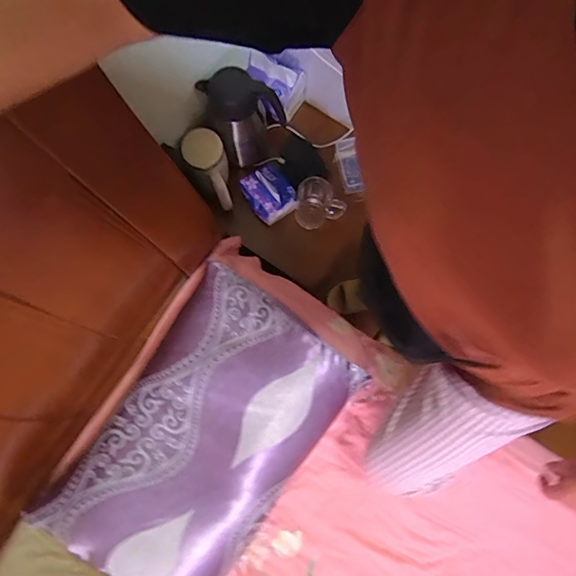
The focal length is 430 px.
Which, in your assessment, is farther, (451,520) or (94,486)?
(451,520)

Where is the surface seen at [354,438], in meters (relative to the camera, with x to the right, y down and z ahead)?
(0.141, 0.319, 0.901)

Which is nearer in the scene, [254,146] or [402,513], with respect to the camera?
[402,513]

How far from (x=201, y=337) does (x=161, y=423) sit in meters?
0.18

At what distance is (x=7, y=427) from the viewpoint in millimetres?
683

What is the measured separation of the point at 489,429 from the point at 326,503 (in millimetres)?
425

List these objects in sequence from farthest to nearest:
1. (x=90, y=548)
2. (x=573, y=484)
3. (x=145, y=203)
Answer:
(x=90, y=548) > (x=145, y=203) > (x=573, y=484)

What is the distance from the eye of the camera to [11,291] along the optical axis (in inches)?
23.72

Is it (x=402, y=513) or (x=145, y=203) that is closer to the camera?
(x=145, y=203)

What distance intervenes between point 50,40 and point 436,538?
102.3cm

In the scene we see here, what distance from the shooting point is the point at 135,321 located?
84.1 cm

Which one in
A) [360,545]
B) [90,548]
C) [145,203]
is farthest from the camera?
[360,545]

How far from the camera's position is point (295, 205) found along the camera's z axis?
3.287 ft

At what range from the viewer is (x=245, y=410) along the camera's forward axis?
2.651 ft

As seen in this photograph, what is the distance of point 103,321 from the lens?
76.1 cm

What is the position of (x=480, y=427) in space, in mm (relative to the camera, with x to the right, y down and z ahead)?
(275, 199, 608)

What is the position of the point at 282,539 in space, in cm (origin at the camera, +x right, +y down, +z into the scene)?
(-1.2, 51.4, 86.9)

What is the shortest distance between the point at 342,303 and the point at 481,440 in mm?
881

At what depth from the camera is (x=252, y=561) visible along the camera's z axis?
859 mm

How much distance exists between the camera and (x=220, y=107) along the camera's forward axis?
35.55 inches

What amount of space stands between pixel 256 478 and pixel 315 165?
0.73 metres

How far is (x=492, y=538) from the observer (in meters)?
0.88

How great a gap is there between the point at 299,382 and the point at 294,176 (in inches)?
20.45
